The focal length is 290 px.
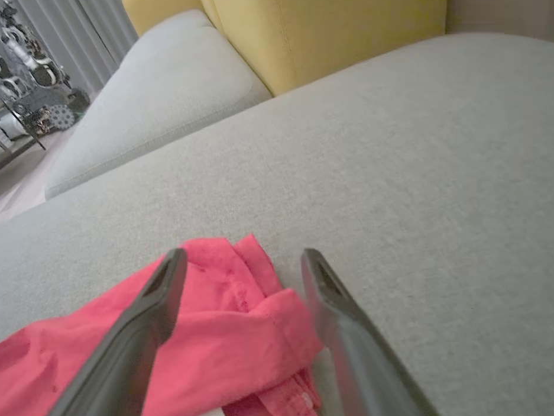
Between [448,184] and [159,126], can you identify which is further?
[159,126]

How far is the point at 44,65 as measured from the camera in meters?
2.277

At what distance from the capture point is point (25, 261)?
0.293 m

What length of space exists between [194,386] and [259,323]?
0.138ft

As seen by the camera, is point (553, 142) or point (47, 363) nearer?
point (47, 363)

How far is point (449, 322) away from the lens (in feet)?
0.506

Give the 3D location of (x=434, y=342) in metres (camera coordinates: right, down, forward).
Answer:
(0.078, 0.068, 0.149)

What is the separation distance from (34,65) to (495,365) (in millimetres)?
3203

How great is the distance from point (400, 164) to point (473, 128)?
0.067 m

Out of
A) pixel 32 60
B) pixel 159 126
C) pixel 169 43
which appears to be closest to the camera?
pixel 159 126

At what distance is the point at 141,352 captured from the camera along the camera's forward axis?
0.221 feet

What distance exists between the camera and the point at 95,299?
200 millimetres

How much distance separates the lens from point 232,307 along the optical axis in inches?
6.15

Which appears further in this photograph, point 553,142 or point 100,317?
point 553,142

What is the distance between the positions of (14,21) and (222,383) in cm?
325.3

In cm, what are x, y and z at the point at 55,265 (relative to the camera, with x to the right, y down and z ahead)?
(-22.5, 5.8, 26.7)

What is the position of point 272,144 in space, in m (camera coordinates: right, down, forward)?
(-0.005, -0.065, 0.313)

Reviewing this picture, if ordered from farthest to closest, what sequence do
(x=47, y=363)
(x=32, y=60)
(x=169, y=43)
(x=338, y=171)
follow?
(x=32, y=60), (x=169, y=43), (x=338, y=171), (x=47, y=363)

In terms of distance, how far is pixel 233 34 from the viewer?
0.947 meters

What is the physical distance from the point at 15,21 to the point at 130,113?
259.6 cm

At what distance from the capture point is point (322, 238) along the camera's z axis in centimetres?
20.8

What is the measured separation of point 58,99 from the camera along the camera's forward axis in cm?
242.7

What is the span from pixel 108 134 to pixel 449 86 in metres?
0.634
